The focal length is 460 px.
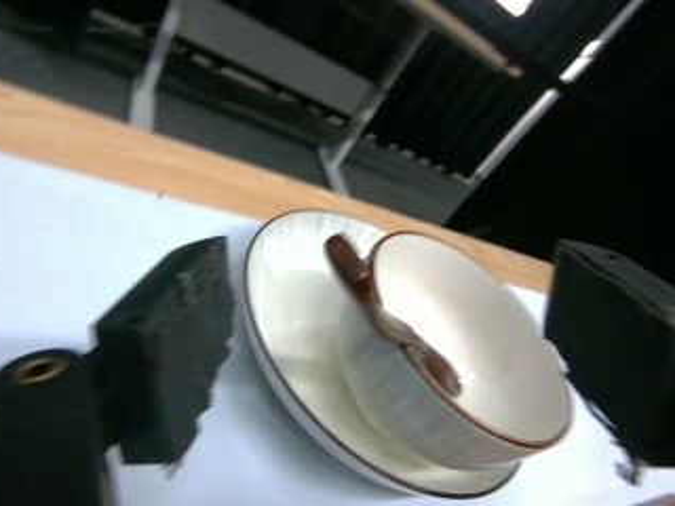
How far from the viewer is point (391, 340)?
0.17 meters

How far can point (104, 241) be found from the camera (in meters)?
0.22

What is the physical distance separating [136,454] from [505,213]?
1605 millimetres

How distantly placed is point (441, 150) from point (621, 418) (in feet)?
8.71

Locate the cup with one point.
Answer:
(460, 357)

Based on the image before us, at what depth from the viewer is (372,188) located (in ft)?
6.68

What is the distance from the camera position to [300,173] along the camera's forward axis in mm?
1774

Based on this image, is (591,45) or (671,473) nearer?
(671,473)

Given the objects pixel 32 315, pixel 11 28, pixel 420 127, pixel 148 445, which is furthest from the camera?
pixel 420 127

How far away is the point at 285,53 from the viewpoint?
1606mm

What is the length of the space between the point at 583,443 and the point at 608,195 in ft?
4.00

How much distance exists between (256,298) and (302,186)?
0.692ft

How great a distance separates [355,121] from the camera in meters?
1.79

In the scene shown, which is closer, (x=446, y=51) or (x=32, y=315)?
(x=32, y=315)

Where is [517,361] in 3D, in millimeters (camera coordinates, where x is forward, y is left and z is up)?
(236, -94, -57)

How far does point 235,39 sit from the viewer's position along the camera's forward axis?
1.53 meters

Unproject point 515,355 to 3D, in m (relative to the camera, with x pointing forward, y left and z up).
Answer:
(0.238, -0.094, -0.054)

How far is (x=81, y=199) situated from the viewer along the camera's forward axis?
233 mm
